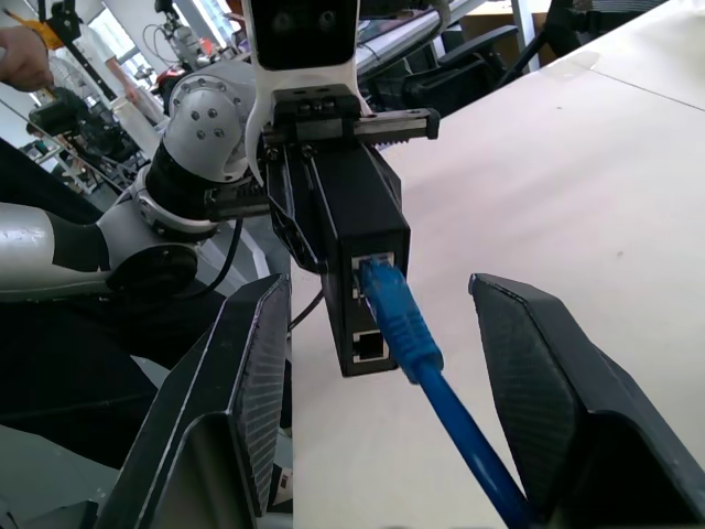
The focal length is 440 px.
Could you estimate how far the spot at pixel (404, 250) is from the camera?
around 115mm
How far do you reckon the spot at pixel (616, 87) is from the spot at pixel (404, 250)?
around 423mm
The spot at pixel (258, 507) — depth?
around 67mm
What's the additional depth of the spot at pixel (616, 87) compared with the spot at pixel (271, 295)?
around 320mm
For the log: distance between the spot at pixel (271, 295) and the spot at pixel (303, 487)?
around 207mm
